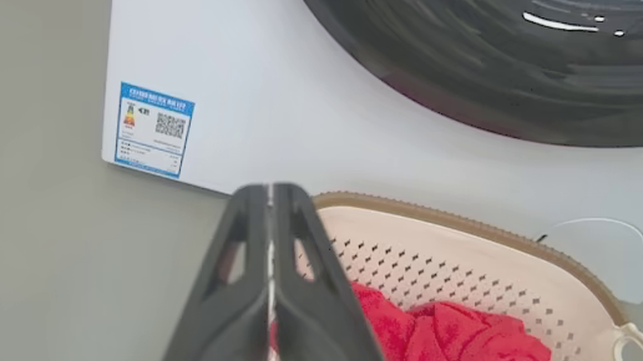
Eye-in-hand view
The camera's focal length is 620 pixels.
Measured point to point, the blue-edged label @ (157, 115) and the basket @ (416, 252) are 28.0 cm apart.
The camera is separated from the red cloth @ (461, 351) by 52.6 cm.
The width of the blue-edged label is 7.3 cm.
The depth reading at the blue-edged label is 60.5 cm.
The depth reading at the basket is 55.7 cm.
